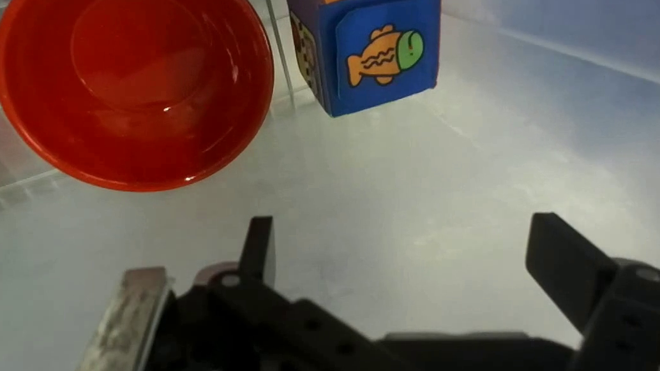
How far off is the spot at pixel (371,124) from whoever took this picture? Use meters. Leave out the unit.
0.423
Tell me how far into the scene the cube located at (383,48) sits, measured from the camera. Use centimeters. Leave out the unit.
27.2
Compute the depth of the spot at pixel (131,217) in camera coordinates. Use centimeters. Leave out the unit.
37.0
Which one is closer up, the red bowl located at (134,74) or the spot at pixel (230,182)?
red bowl located at (134,74)
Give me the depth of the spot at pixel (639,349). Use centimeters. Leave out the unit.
8.4
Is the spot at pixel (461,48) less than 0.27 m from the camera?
No.
